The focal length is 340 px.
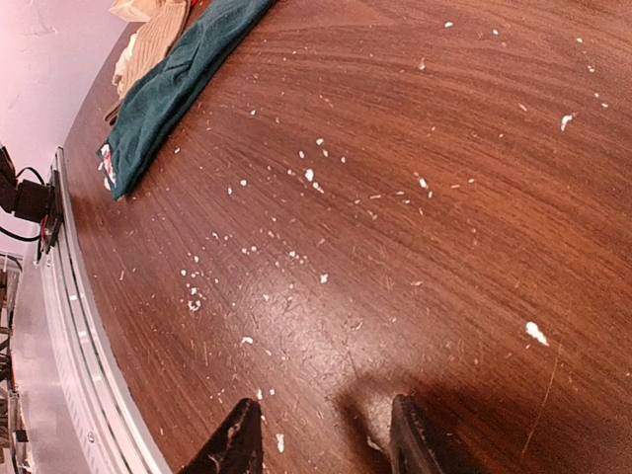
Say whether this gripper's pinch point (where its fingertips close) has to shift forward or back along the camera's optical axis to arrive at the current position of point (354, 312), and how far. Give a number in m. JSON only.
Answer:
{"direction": "forward", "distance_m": 0.022}

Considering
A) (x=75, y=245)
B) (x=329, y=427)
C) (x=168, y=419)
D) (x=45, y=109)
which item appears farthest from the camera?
(x=45, y=109)

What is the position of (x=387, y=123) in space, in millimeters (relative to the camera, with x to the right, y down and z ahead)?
(26, -43, 124)

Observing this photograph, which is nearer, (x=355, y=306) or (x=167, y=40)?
(x=355, y=306)

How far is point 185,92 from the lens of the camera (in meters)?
0.206

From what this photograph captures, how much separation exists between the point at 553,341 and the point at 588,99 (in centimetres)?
8.0

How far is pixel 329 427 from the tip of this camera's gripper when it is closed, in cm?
2.2

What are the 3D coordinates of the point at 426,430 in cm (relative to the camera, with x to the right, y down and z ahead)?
(2.6, 4.7, 6.9)

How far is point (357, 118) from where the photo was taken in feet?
0.434

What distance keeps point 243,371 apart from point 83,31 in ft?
2.307

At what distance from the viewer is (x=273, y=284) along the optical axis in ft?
0.449

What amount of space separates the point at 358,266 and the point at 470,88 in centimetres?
7.8

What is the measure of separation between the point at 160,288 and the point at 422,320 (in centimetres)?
15.3

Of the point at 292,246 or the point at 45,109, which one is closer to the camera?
the point at 292,246

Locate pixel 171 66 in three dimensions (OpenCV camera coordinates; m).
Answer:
(-0.114, -0.128, 0.217)

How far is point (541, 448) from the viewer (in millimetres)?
69

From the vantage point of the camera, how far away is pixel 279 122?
0.158 metres

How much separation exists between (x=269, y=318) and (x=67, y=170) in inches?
19.79

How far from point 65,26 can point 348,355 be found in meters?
0.743

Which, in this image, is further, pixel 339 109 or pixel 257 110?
pixel 257 110

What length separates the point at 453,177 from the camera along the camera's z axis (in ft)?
0.345

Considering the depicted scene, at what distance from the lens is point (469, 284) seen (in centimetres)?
9.5

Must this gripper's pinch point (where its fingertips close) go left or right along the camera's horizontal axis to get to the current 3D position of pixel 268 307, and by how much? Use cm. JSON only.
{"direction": "left", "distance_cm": 2.3}

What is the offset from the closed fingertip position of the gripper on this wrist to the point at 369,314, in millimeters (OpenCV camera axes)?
(15, -28, 19)

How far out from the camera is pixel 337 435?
0.106 m

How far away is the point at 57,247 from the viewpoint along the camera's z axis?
14.25 inches

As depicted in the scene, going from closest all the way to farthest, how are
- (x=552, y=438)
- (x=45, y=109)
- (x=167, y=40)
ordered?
(x=552, y=438), (x=167, y=40), (x=45, y=109)
